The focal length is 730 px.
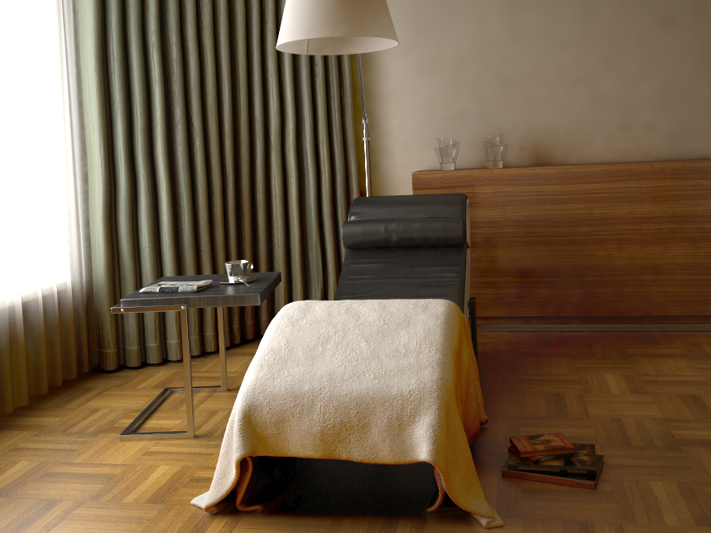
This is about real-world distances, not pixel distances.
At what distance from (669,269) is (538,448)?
193cm

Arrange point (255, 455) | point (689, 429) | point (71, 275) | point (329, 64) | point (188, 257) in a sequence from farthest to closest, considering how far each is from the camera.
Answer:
point (329, 64) → point (188, 257) → point (71, 275) → point (689, 429) → point (255, 455)

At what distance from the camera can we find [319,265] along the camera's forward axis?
4.23 metres

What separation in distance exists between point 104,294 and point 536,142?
8.33 ft

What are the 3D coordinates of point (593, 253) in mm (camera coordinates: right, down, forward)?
(1277, -68, 3893)

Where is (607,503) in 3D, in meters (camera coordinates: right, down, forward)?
(0.71, 0.66, 2.12)

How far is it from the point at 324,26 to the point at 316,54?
0.42 metres

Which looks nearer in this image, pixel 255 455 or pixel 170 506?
pixel 255 455

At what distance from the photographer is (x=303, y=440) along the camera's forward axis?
82.0 inches

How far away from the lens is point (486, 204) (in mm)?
3969

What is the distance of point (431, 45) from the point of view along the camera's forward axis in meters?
4.32

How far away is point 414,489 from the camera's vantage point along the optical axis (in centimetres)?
228

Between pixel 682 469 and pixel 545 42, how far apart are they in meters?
2.70

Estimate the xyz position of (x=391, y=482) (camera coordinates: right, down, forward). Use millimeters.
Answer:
(114, 658, 2341)

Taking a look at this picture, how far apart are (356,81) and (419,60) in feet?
1.35

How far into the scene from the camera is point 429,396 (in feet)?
6.69

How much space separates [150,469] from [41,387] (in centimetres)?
101

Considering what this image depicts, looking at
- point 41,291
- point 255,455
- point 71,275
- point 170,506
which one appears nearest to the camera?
point 255,455

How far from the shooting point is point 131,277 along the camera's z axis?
145 inches

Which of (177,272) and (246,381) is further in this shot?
(177,272)

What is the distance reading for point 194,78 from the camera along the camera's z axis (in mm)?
3709

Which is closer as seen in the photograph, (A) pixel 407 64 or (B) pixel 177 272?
(B) pixel 177 272

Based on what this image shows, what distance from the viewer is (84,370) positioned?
359cm
